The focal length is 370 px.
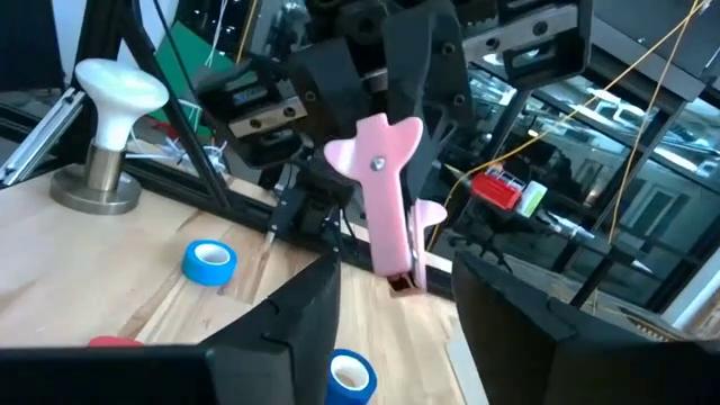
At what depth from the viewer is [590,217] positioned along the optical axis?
381.5 cm

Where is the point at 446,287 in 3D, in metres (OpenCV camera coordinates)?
(0.143, 0.157, 0.675)

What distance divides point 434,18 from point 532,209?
2532mm

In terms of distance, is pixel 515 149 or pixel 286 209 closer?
pixel 286 209

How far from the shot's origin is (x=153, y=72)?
0.49 m

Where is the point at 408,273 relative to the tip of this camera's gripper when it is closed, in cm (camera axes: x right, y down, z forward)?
(0.2, 0.3, 0.0)

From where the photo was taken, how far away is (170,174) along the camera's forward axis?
589 millimetres

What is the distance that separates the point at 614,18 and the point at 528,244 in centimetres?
237.2

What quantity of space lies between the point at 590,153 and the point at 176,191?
399.1cm

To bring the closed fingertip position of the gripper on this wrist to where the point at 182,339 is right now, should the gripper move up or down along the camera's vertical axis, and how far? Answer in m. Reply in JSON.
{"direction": "down", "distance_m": 0.112}

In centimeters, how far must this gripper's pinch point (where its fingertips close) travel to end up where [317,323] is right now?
4.0

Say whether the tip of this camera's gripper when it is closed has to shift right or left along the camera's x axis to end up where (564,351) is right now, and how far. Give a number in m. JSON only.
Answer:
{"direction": "right", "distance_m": 0.020}

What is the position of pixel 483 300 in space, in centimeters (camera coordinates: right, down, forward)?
(2.6, 2.2, 8.3)

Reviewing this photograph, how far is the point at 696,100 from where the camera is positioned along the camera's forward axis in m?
3.41

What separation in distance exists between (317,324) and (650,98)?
420.5 cm

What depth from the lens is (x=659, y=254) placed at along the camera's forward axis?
13.624 ft

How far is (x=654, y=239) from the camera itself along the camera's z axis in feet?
13.38

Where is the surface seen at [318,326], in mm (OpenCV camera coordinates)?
(-11, 26, 77)

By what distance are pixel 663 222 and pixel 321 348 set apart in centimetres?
511.2

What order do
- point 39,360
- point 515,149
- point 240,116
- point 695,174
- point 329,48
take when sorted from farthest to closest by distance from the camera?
point 695,174 → point 515,149 → point 240,116 → point 329,48 → point 39,360

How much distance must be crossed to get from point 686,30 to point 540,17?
4058mm

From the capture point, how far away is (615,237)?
4057 millimetres

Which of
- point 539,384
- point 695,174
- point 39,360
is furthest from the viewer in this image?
point 695,174

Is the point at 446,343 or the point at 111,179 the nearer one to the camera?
the point at 111,179

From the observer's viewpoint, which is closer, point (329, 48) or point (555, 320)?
point (555, 320)

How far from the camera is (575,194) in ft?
12.31

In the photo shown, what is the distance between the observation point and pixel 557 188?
3718 mm
